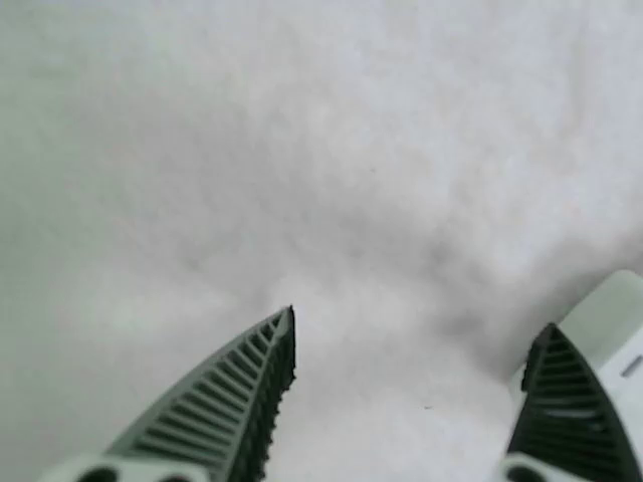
### Where along the depth axis is the surface at column 337, row 34, counting from the camera? No need to be exact.
108 millimetres

### What's the camera depth reading for the surface at column 483, row 266? No need to be exact.
127 millimetres

### Which is at less depth: the surface at column 74, row 355 or the surface at column 574, row 391?
The surface at column 574, row 391

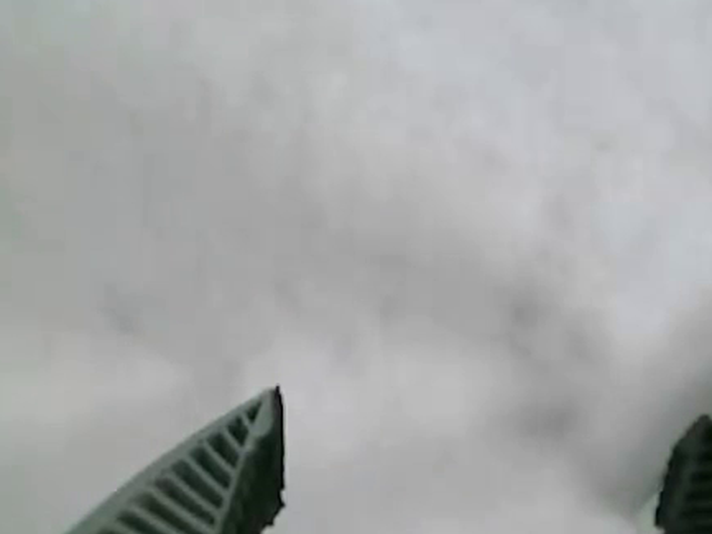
### Where along the depth axis is the surface at column 650, row 313, counting from the camera? No need to be exact.
130 millimetres

### What's the camera depth reading for the surface at column 614, row 193? No need to be exact.
123 millimetres

